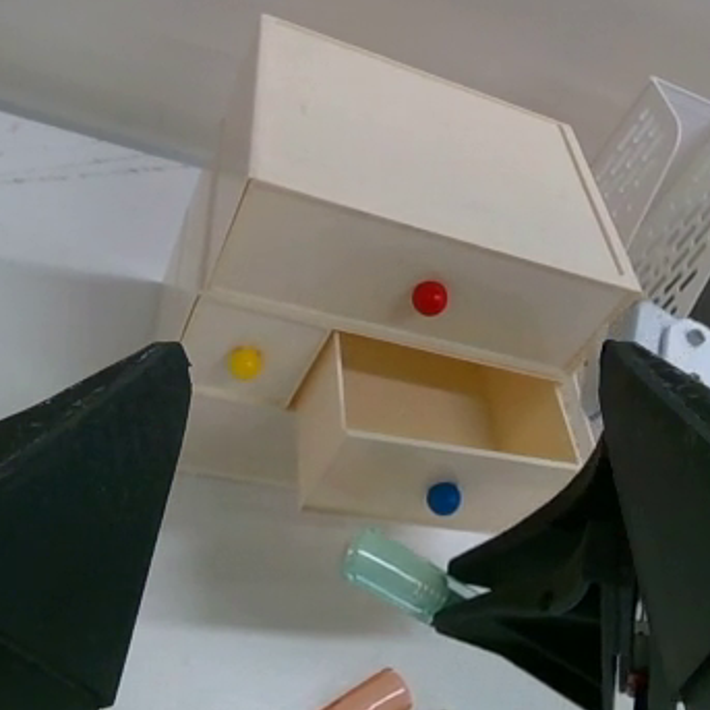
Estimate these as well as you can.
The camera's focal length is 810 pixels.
**On which side should I place a label so it sits over the yellow knob at (245, 361), right or left?**
left

**If someone pokes the left side of the yellow knob at (245, 361) from the camera's perspective, does it slide closer or farther with respect to the blue knob at (444, 495)?**
closer

